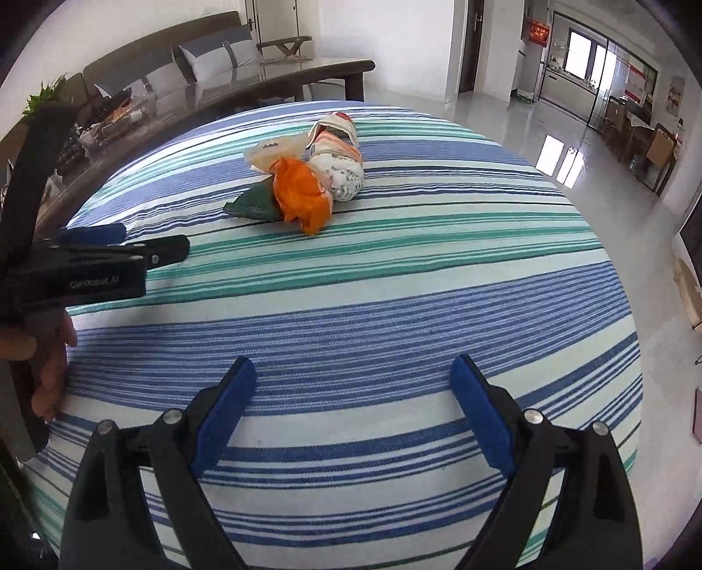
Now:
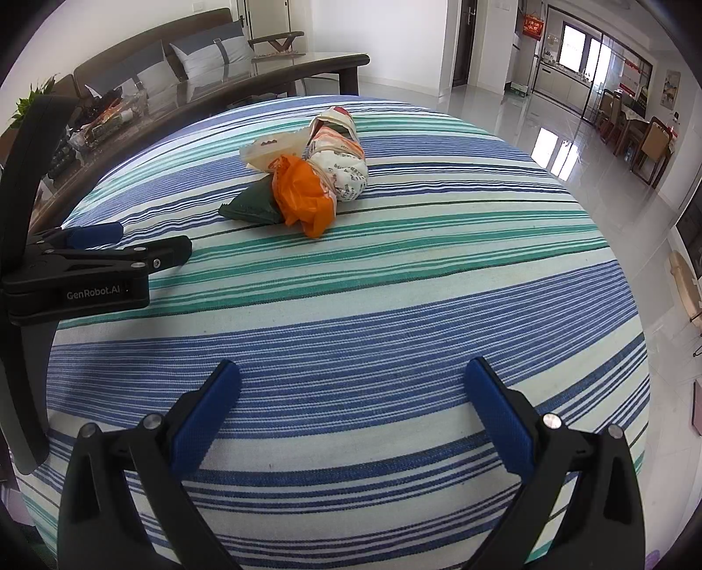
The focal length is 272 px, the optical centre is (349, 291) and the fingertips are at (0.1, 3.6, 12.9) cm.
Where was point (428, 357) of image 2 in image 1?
[413, 344]
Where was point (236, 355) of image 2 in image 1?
[234, 339]
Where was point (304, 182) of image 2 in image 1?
[302, 182]
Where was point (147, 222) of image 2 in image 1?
[155, 218]
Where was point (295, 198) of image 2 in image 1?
[293, 197]
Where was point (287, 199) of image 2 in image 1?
[286, 198]
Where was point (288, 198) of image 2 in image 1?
[287, 197]
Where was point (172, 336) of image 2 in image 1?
[175, 322]
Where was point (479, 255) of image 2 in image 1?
[468, 252]
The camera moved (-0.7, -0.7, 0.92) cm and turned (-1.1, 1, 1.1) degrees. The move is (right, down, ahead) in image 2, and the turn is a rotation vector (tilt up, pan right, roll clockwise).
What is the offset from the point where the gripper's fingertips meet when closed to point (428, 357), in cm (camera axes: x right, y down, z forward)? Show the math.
Match in image 1: (413, 344)
Lens distortion: too large to triangulate
Estimated depth ≈ 11.4 cm
Right of the camera ≈ 3.5 cm
Down from the camera ≈ 2.9 cm
From the fingertips = (right, down, depth) − fingertips = (3.5, 2.9, 11.4) − (0.1, 3.6, 12.9) = (3.4, -0.7, -1.5) cm
Between the fingers? maybe
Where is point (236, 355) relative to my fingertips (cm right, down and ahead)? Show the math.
Match in image 1: (234, 339)
Lens distortion: small
Corrected for the turn = (234, 339) rotated by (1.1, -1, -1.1) degrees = (230, 336)
Parallax in y = 336 − 355 = -19 px
Pixels from centre = 336 − 291 = 45 px
Depth = (focal length × move down − pixels from centre × move ahead) / parallax = (272 × (-0.7) − 45 × 0.92) / (-19) = (-190.4 − 41.4) / (-19) = -231.8 / (-19) = 12.2 cm
Right of the camera ≈ -5.5 cm
Down from the camera ≈ 3.1 cm
From the fingertips = (right, down, depth) − fingertips = (-5.5, 3.1, 12.2) − (0.1, 3.6, 12.9) = (-5.6, -0.5, -0.7) cm
Between the fingers? no
